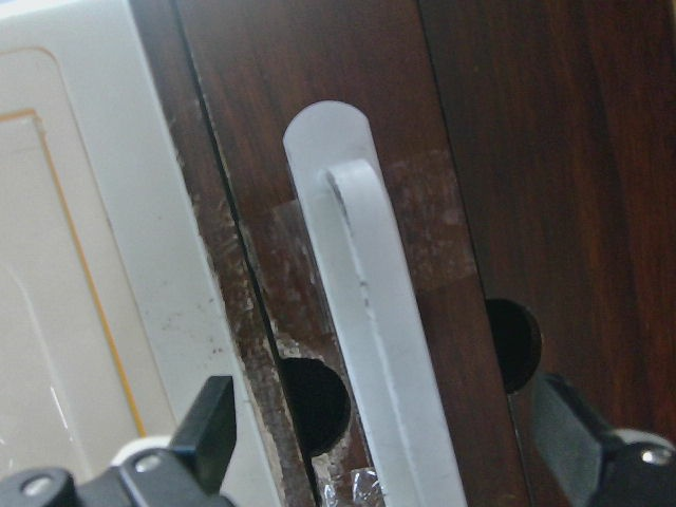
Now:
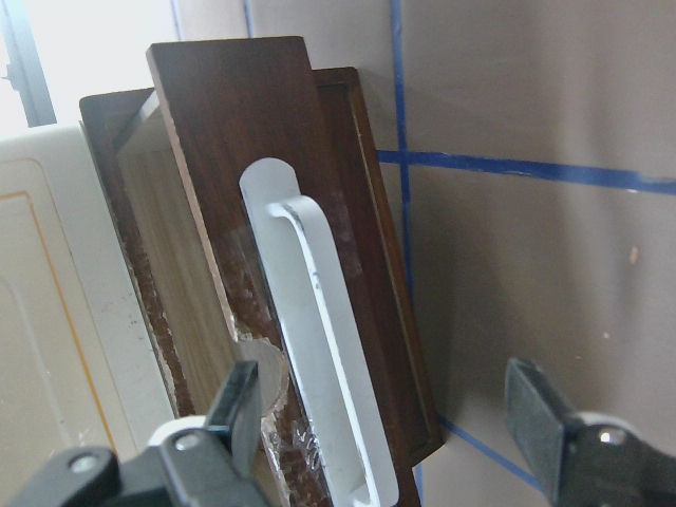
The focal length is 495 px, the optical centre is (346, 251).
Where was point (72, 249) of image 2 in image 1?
[111, 217]
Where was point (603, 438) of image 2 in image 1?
on the gripper
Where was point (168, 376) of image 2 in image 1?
[273, 453]
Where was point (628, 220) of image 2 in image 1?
out of view
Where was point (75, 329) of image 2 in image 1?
[119, 356]
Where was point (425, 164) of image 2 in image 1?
out of view
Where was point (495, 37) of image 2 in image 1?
out of view
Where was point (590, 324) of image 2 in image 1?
out of view
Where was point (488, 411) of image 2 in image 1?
out of view
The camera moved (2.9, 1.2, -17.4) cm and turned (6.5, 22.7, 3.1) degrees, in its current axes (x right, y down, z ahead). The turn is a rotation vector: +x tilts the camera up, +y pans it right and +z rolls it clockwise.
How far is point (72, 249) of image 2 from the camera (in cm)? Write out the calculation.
Same point in image 1: (111, 217)
Lens distortion: small
Corrected for the turn = (111, 217) rotated by (-6.5, -22.7, -3.1) degrees = (-206, 296)
Shift in x = -206 - 72 = -278 px
Pixels from centre = -206 - 346 = -552 px
Depth = (focal length × move right - pixels from centre × move ahead) / shift = (495 × 2.9 - (-552) × (-17.4)) / (-278) = (1435.5 - 9604.8) / (-278) = -8169.3 / (-278) = 29.4 cm
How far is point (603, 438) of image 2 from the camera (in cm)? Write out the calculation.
Same point in image 1: it moves with the camera, so can't triangulate
Estimated depth ≈ 10.1 cm
